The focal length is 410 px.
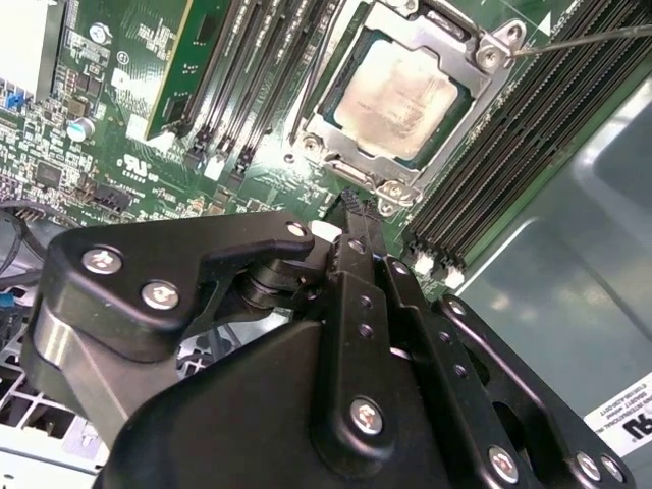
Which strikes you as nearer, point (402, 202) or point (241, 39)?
point (241, 39)

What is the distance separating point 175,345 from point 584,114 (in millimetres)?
196

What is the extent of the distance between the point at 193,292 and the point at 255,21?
13.0 cm

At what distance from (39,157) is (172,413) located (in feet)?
0.64

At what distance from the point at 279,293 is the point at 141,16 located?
0.13 metres

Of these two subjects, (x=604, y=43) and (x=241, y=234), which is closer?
(x=241, y=234)

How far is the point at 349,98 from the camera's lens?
0.17 meters

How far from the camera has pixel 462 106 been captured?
0.18 metres

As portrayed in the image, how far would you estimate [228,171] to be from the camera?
0.609 feet

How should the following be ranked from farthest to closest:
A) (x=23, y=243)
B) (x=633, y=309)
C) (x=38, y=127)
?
(x=23, y=243) → (x=38, y=127) → (x=633, y=309)

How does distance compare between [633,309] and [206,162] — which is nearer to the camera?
[633,309]

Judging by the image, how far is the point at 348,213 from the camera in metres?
0.15

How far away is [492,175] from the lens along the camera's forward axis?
198mm

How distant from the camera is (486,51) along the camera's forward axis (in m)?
0.16

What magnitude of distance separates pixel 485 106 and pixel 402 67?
0.04m

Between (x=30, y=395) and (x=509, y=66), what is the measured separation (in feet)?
0.92

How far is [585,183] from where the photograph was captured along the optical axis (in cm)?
18.4

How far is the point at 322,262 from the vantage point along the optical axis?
11.9cm

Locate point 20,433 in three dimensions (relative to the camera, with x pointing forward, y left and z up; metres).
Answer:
(0.194, 0.147, -0.093)

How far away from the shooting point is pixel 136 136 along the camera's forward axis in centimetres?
19.0

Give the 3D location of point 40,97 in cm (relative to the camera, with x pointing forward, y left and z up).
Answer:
(17.6, 12.5, 6.4)

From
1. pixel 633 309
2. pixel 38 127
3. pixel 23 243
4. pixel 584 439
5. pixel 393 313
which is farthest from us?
pixel 23 243

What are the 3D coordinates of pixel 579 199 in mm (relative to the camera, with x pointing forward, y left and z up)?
(183, -117, 20)
